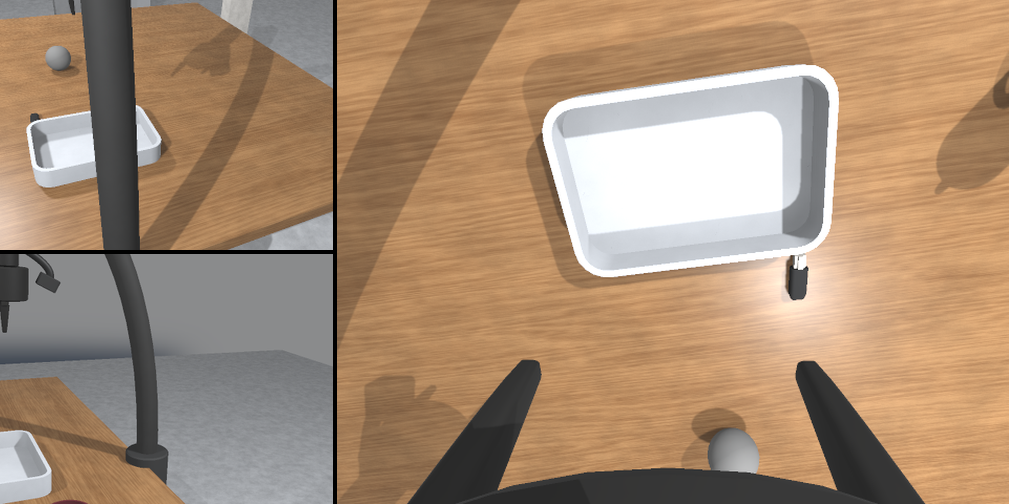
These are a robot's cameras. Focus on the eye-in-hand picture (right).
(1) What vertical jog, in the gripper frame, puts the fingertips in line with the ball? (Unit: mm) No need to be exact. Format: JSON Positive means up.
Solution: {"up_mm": -349}
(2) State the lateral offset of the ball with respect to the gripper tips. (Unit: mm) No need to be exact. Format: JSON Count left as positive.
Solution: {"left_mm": -77}
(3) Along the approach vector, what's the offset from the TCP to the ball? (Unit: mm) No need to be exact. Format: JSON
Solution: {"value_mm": 235}
